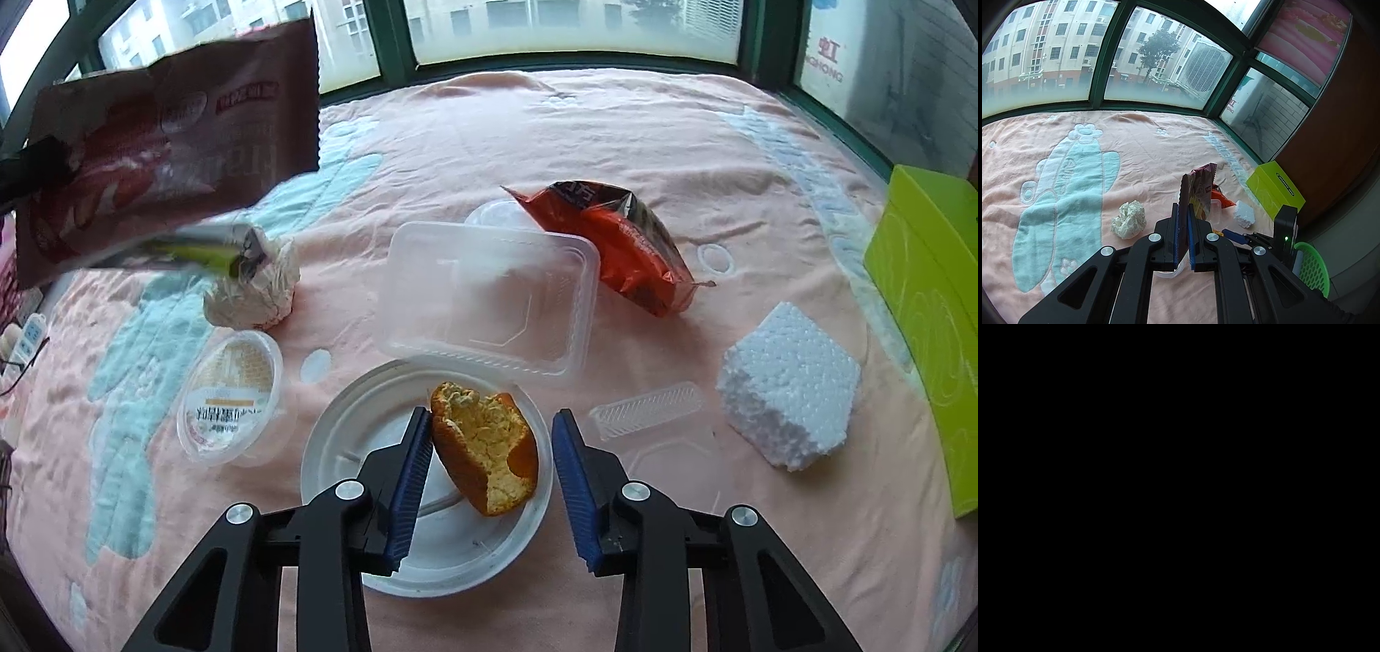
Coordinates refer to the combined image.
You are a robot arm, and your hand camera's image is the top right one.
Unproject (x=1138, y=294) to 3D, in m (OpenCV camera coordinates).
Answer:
(-0.016, 0.046, 0.041)

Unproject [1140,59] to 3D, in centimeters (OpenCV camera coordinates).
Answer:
(-14.3, -39.6, 43.4)

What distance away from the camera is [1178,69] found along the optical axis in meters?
0.552

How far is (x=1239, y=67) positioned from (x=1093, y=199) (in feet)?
2.792

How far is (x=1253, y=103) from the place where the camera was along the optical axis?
3.070 ft

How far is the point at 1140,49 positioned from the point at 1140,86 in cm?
15.7

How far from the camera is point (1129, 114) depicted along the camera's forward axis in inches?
19.06

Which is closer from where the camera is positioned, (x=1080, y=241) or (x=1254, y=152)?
(x=1080, y=241)

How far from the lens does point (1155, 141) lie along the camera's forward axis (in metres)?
0.457

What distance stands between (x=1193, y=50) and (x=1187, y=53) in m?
0.032

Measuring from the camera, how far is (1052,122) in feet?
1.033

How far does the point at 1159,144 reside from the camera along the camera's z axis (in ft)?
1.494

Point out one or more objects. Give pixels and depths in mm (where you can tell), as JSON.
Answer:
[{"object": "green basket", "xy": [1313, 268]}, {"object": "pink blanket", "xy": [1143, 154], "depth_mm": 395}, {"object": "dark red snack wrapper", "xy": [1198, 189]}]

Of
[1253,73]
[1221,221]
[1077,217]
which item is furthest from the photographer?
[1253,73]

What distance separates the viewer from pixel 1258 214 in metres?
0.413

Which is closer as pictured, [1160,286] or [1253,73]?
[1160,286]

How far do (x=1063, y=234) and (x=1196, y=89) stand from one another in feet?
2.540

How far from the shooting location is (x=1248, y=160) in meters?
0.660
